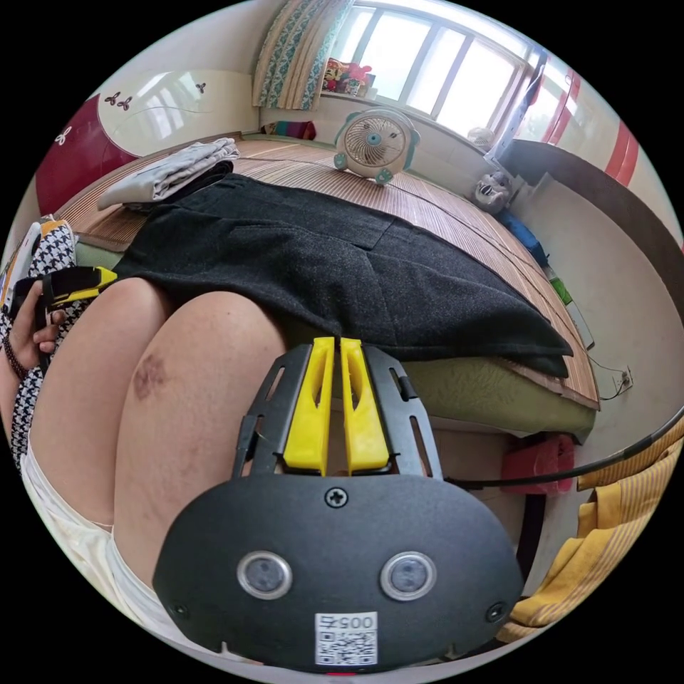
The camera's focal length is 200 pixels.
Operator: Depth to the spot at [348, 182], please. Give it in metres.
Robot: 0.530 m.
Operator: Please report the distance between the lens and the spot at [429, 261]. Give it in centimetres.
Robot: 35.3 cm.
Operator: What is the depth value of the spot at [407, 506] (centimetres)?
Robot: 4.2 cm.
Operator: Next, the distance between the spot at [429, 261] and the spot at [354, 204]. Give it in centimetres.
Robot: 23.5 cm.
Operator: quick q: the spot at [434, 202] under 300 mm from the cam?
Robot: No.
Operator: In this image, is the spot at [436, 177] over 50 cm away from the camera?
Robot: Yes.
